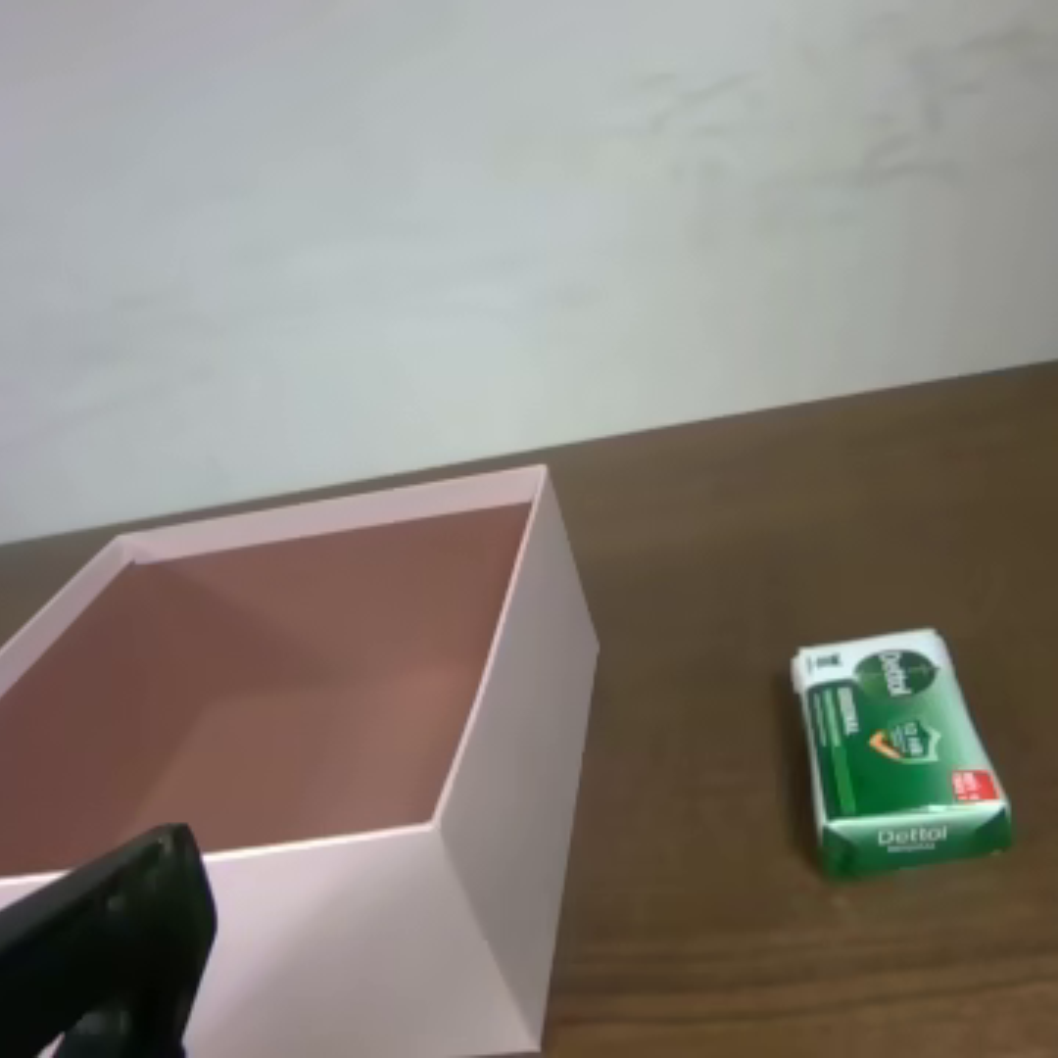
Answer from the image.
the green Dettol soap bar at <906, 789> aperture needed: 5.3 centimeters.
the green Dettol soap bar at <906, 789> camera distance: 28.9 centimeters.
